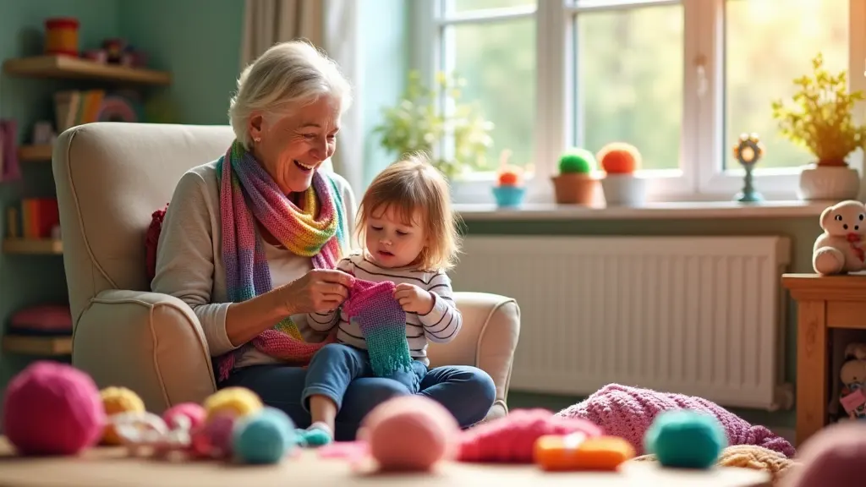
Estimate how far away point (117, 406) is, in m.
1.319
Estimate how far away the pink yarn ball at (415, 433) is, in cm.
109.3
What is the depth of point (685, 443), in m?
1.153
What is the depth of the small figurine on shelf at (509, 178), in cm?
341.4
